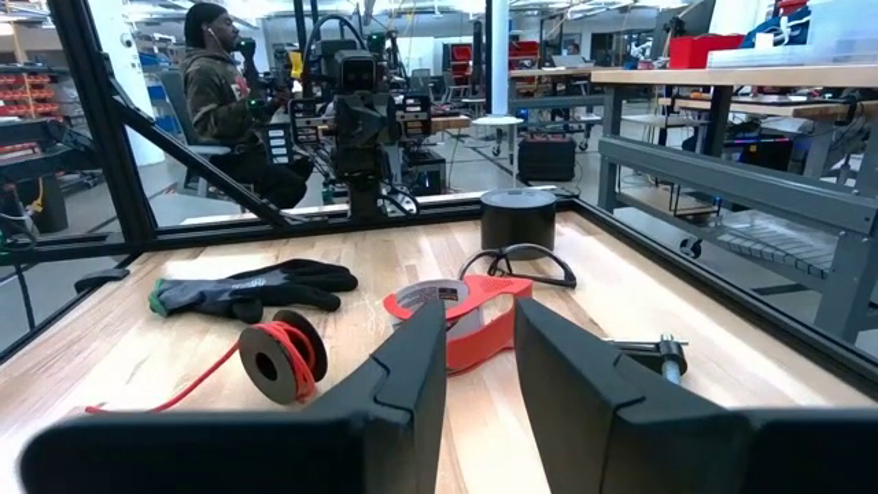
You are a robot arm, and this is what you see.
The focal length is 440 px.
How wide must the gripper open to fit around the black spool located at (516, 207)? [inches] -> 3.9 in
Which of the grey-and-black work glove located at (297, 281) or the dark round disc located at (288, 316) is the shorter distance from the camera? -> the dark round disc
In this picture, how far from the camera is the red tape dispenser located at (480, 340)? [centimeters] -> 38.1 cm
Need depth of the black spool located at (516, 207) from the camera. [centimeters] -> 58.3 cm
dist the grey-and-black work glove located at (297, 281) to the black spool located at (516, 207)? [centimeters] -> 29.2 cm
